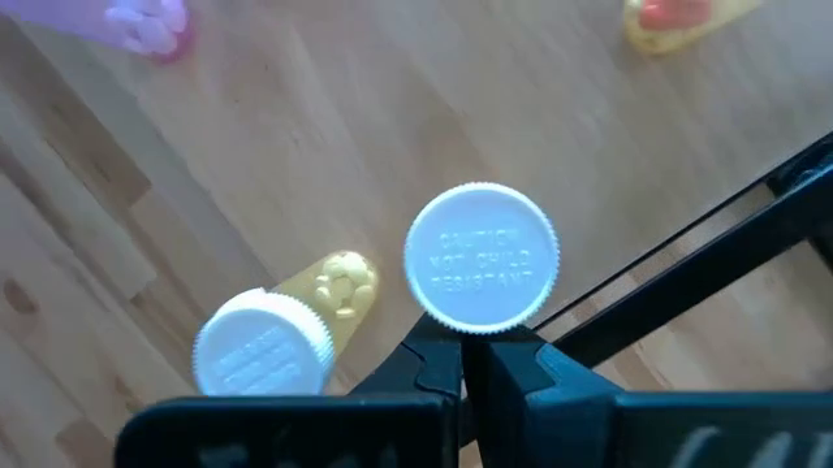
which way does the pink bottle at (143, 26) move in the image to get to the white cap at (482, 245), up or down?
A. down B. up
A.
The white cap at (482, 245) is the target. Which way does the pink bottle at (143, 26) have to move in the image to reach it, right or left?
A. right B. left
A.
The gripper's maximum opening is 1.1 cm. Is the white cap at (482, 245) narrow enough to go between the fingers?
A. No B. Yes
A.
Which way does the pink bottle at (143, 26) need to move relative to the camera to reach the white cap at (482, 245), farther or closer?
A. closer B. farther
A.
